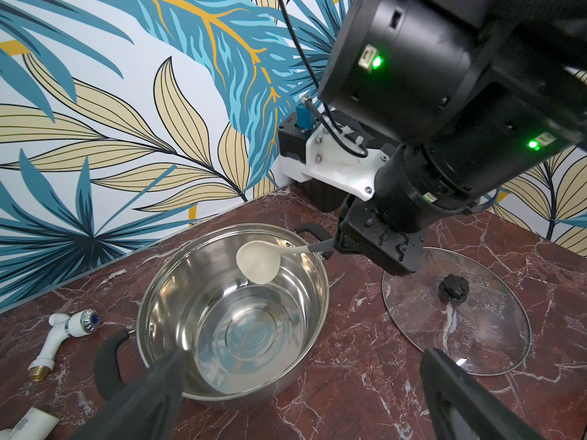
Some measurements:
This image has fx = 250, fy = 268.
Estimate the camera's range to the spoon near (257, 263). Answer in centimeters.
42.7 centimeters
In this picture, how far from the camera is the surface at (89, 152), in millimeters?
478 millimeters
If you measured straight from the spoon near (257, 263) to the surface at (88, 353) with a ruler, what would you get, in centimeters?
30.8 centimeters
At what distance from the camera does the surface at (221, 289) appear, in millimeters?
474 millimeters
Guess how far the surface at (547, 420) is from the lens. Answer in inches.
12.6 inches
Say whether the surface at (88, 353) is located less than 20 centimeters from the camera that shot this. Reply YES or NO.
NO
